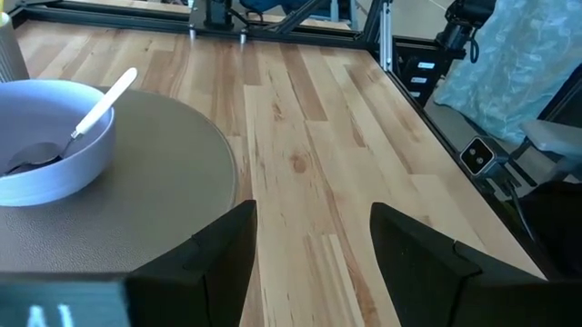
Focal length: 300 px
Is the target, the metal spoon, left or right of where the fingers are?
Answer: left
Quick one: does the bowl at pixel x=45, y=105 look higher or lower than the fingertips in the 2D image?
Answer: higher
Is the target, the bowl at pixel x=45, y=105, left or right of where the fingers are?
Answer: left
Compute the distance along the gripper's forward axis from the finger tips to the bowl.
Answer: approximately 232 mm
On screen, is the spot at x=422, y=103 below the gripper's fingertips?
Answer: no
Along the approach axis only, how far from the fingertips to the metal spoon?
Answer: approximately 215 mm
